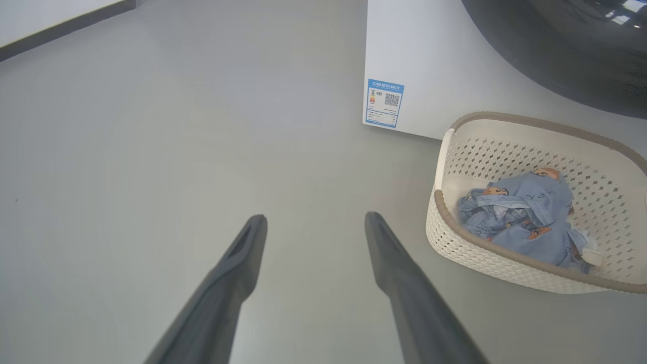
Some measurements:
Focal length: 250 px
The camera sees pixel (481,281) at a depth of 37.1 cm.
The distance between the lens and pixel (300,307) is 37.8 cm.
Checking pixel (441,34) against pixel (280,233), the one with less depth is pixel (441,34).
The distance between the lens and pixel (272,83) is 65.6 cm.
A string stretched from pixel (280,233) to pixel (379,206) would measure 18.5 cm.
Relative to the camera, pixel (379,206) sits at a depth of 45.2 cm.
